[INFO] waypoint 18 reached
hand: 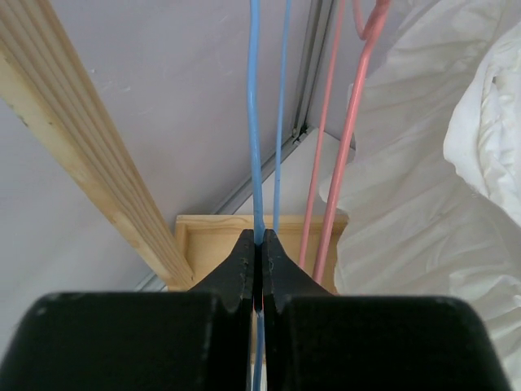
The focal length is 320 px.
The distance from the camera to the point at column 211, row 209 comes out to 66cm.
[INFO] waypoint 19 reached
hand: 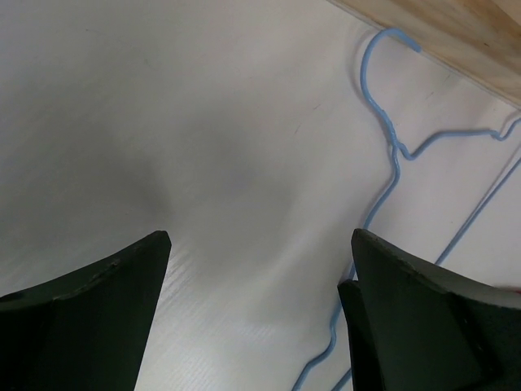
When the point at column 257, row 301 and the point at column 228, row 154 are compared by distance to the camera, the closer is the point at column 228, row 154.
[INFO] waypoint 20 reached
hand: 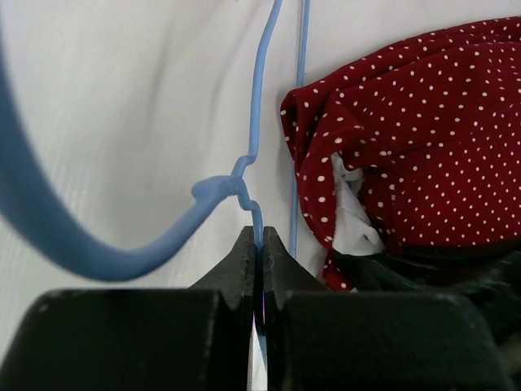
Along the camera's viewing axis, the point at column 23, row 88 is 17cm out.
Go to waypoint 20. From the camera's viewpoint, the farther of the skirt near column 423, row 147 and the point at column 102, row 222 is the skirt near column 423, row 147.
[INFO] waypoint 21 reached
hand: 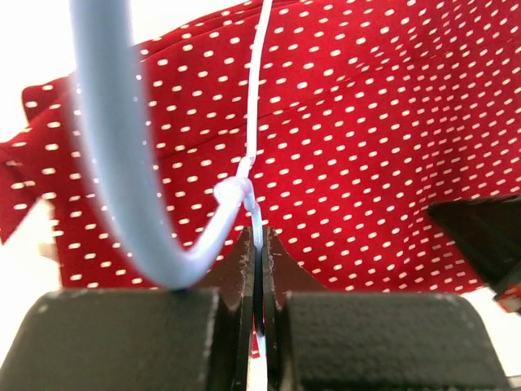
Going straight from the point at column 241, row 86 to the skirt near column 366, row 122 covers 9cm.
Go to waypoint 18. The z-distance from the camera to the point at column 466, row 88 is 22cm.
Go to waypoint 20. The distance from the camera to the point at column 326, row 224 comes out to 21cm.
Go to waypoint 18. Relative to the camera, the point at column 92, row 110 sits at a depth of 18cm.
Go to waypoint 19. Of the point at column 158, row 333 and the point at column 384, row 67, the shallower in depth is the point at column 158, row 333.
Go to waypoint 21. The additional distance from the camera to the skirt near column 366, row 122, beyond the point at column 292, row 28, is 3cm.
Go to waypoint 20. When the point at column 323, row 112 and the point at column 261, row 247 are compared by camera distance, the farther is the point at column 323, row 112.
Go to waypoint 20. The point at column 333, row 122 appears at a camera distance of 20cm.
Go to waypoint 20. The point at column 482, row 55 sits 25cm from the camera.
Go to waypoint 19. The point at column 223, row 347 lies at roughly 18cm from the camera.
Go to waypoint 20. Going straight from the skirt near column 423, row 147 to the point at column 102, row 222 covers 22cm.
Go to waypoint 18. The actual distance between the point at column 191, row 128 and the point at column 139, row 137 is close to 9cm.
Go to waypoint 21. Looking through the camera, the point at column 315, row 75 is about 21cm away.
